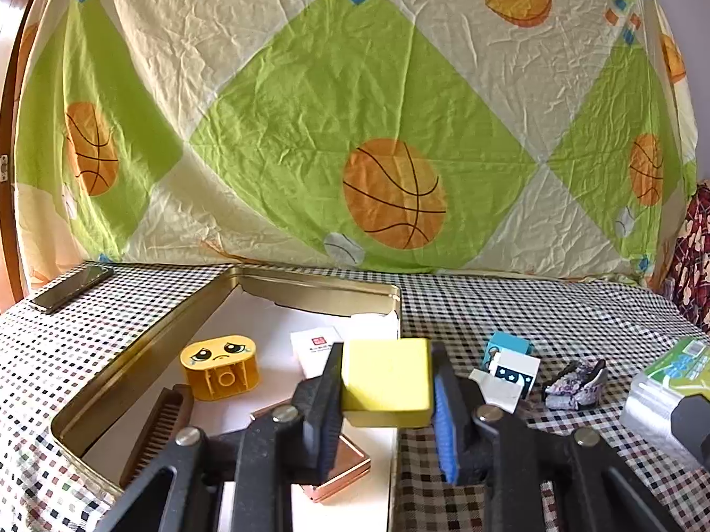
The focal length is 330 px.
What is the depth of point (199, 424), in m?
0.181
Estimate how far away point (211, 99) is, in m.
0.358
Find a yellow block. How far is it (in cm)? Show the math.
Position in the image: (386, 377)
Opposite edges: (343, 384), (432, 382)
Span in the image = sqrt((432 - 343)^2 + (384 - 382)^2) = 89 px
True span: about 2.7 cm
Distance = focal length * true span / span in the image = 330 * 2.7 / 89 = 10.0 cm
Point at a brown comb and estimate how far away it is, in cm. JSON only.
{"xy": [173, 406], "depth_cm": 17.2}
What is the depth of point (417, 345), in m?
0.103
